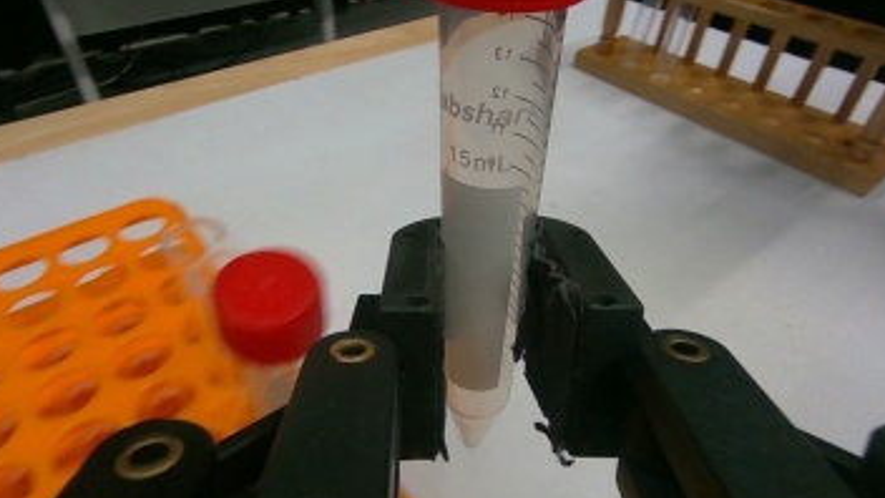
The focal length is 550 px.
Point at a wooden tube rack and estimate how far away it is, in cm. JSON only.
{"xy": [843, 152], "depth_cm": 35.5}
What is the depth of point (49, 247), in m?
0.21
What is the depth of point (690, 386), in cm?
6.5
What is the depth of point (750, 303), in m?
0.27
